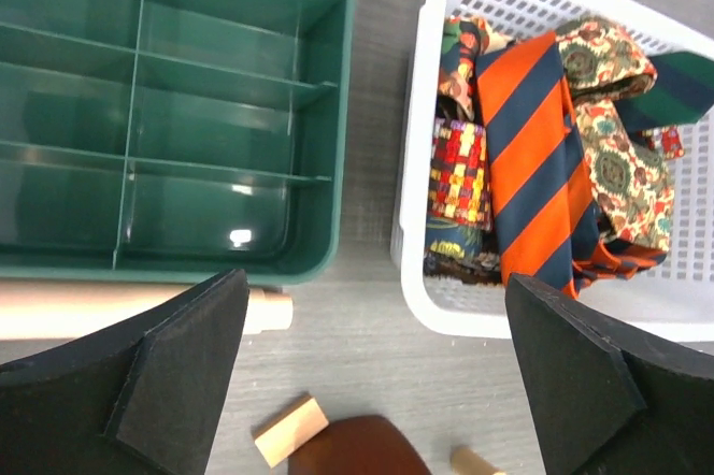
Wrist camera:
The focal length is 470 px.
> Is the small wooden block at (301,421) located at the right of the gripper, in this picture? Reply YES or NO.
NO
